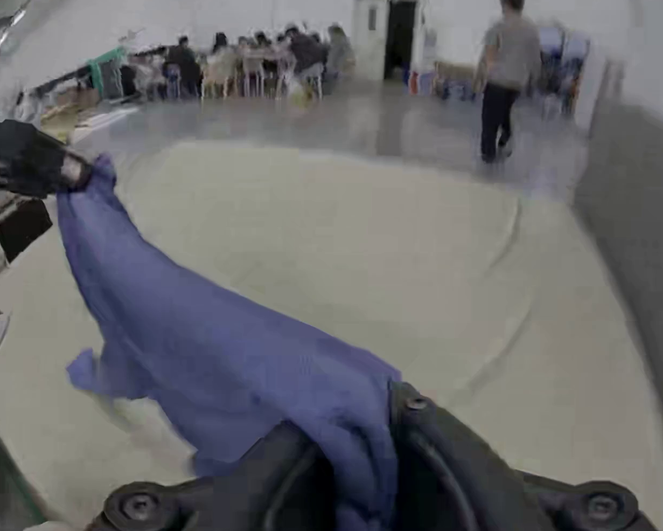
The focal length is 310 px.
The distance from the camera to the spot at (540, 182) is 244 cm.
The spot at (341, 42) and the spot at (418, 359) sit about 545 cm from each other.
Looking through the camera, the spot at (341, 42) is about 430 cm away.
